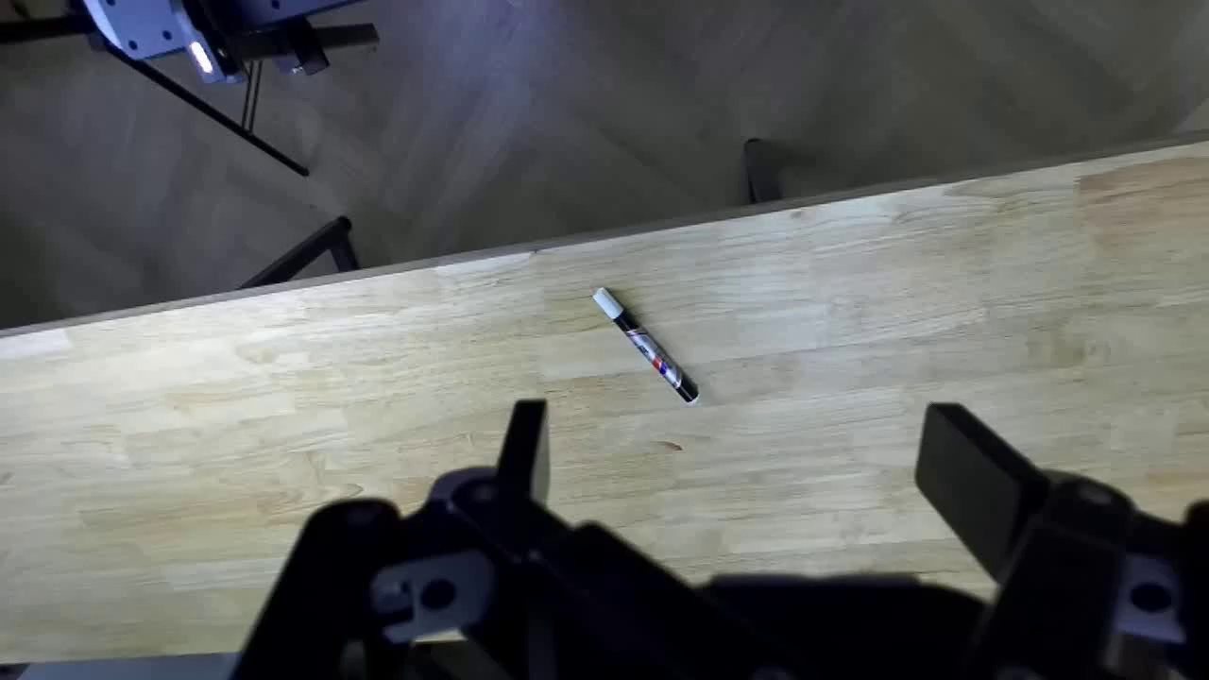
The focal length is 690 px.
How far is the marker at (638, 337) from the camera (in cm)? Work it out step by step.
True span ≈ 14.3 cm
Edge pixels: (596, 291), (696, 399)
Span in the image = √((696 − 596)² + (399 − 291)²) = 147 px
Distance from the camera = focal length × true span / span in the image = 690 × 14.3 / 147 = 67.1 cm
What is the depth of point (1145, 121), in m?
1.162
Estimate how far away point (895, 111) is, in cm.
119.8
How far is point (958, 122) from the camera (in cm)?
119.5
